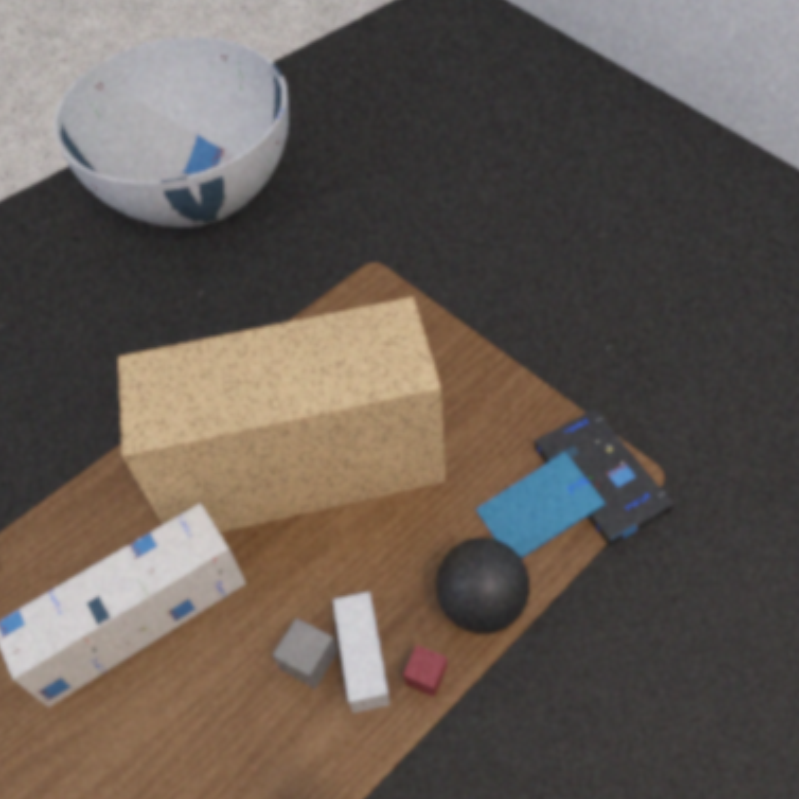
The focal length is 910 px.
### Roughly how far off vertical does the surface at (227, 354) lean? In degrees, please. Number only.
90

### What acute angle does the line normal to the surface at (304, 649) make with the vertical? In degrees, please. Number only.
0

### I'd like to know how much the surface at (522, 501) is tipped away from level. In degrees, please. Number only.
10

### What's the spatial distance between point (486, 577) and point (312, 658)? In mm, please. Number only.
130

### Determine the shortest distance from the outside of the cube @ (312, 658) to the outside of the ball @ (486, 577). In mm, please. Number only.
76

